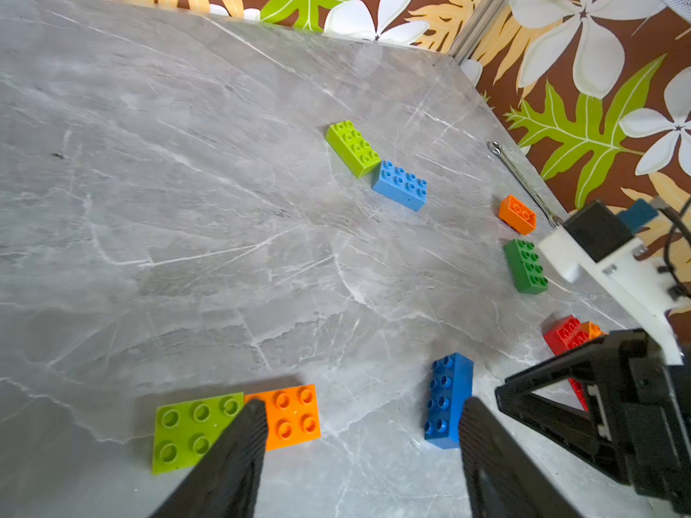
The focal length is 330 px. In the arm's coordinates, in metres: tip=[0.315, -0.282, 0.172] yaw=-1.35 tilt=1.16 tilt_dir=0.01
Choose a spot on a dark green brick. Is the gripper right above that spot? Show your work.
Dark green brick: at (531, 282)
Spot straight below the gripper: (256, 460)
Gap right in the picture ~ 0.292 m
Gap up in the picture ~ 0.177 m
Picture right, in the arm's axes = (cos(yaw), sin(yaw)) = (cos(-1.35), sin(-1.35)) = (0.219, -0.976)
Picture up, in the arm's axes = (-sin(yaw), cos(yaw)) = (0.976, 0.219)
Move = gap right * picture right + gap up * picture up = 0.292 * (0.219, -0.976) + 0.177 * (0.976, 0.219) = (0.237, -0.246) m
New position = tip + move = (0.315, -0.282) + (0.237, -0.246) = (0.552, -0.528) m
Distance to move = sqrt(0.237**2 + (-0.246)**2) = 0.342 m
Lined up (within 0.02 m)? 0.342 >= 0.02, so no
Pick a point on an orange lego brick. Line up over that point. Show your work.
Orange lego brick: at (293, 415)
Spot straight below the gripper: (256, 460)
Gap right in the picture ~ 0.015 m
Gap up in the picture ~ 0.023 m
Picture right, in the arm's axes = (cos(yaw), sin(yaw)) = (cos(-1.35), sin(-1.35)) = (0.219, -0.976)
Picture up, in the arm's axes = (-sin(yaw), cos(yaw)) = (0.976, 0.219)
Move = gap right * picture right + gap up * picture up = 0.015 * (0.219, -0.976) + 0.023 * (0.976, 0.219) = (0.026, -0.010) m
New position = tip + move = (0.315, -0.282) + (0.026, -0.010) = (0.341, -0.292) m
Distance to move = sqrt(0.026**2 + (-0.010)**2) = 0.028 m
Lined up to begin with (within 0.02 m)? 0.028 >= 0.02, so no
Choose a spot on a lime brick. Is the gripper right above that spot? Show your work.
Lime brick: at (347, 141)
Spot straight below the gripper: (256, 460)
Gap right in the picture ~ 0.042 m
Gap up in the picture ~ 0.286 m
Picture right, in the arm's axes = (cos(yaw), sin(yaw)) = (cos(-1.35), sin(-1.35)) = (0.219, -0.976)
Picture up, in the arm's axes = (-sin(yaw), cos(yaw)) = (0.976, 0.219)
Move = gap right * picture right + gap up * picture up = 0.042 * (0.219, -0.976) + 0.286 * (0.976, 0.219) = (0.288, 0.022) m
New position = tip + move = (0.315, -0.282) + (0.288, 0.022) = (0.603, -0.260) m
Distance to move = sqrt(0.288**2 + 0.022**2) = 0.289 m
Lined up (within 0.02 m)? 0.289 >= 0.02, so no
